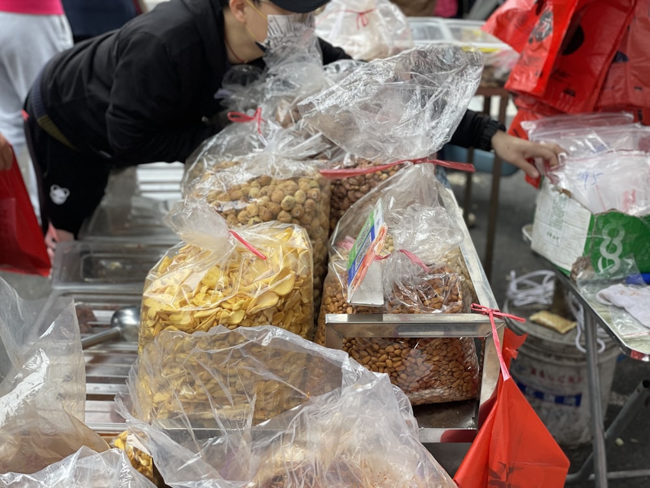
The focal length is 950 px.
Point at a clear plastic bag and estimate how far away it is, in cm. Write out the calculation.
Position in the image: (398, 103)
Opposite edges: (318, 130), (480, 75)
Size in the image = sqrt((480 - 318)**2 + (130 - 75)**2) = 171 px
Real size ~ 31.5 cm
Depth = focal length * real size / size in the image = 950 * 31.5 / 171 = 175.0 cm
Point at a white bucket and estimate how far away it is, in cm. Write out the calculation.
Position in the image: (559, 380)
Opposite edges: (515, 311), (589, 441)
Size in the image = sqrt((589 - 515)**2 + (441 - 311)**2) = 150 px
Real size ~ 37.7 cm
Depth = focal length * real size / size in the image = 950 * 37.7 / 150 = 238.8 cm
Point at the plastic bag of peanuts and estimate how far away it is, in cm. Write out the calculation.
Position in the image: (409, 289)
Opposite edges: (390, 177), (427, 402)
Size in the image = sqrt((427 - 390)**2 + (402 - 177)**2) = 228 px
Real size ~ 37.3 cm
Depth = focal length * real size / size in the image = 950 * 37.3 / 228 = 155.4 cm
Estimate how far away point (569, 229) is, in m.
1.86
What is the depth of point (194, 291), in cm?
151.2
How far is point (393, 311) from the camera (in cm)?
152.1
